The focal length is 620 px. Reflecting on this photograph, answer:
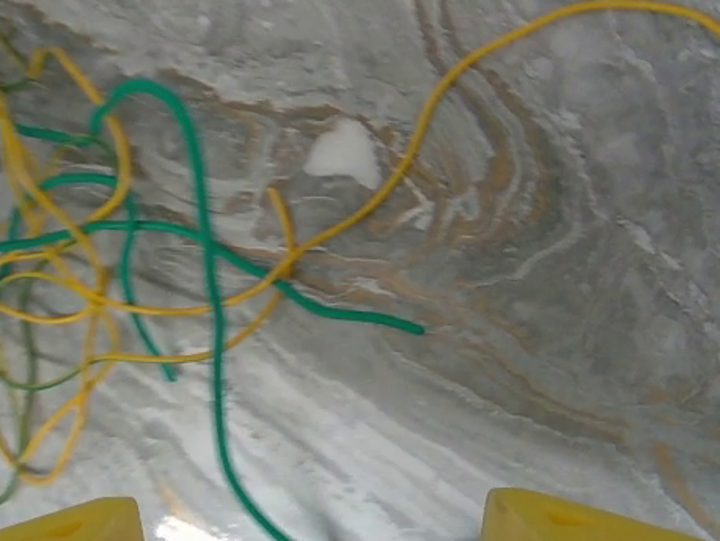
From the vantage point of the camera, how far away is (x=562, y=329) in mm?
153

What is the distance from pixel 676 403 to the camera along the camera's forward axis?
14.5 centimetres

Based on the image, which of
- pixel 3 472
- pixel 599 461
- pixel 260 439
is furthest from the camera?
pixel 3 472

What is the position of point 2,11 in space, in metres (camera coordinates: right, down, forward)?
(-0.127, -0.092, 0.208)

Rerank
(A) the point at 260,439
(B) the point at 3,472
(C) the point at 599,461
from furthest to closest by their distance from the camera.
(B) the point at 3,472 > (A) the point at 260,439 > (C) the point at 599,461

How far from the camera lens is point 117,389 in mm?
182

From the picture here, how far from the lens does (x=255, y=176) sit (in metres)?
0.177

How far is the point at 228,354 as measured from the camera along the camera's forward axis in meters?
0.174

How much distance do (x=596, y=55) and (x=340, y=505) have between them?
0.131 meters

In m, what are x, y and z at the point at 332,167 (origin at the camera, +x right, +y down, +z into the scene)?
(-0.008, -0.028, 0.172)

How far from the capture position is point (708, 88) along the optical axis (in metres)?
0.150

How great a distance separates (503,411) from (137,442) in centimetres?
10.7

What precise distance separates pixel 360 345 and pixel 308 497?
0.044 meters

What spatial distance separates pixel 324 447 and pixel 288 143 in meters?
0.085

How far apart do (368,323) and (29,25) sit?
15.8 cm

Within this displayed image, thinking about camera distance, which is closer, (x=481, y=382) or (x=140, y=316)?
(x=481, y=382)

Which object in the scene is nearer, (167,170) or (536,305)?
(536,305)

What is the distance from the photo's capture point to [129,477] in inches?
7.00

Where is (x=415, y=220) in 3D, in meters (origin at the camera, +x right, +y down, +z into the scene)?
(0.014, -0.013, 0.164)

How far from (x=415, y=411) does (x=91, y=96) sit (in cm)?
14.2

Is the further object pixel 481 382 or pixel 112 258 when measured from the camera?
pixel 112 258

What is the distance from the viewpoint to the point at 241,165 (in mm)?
179

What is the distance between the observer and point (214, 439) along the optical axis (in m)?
0.172
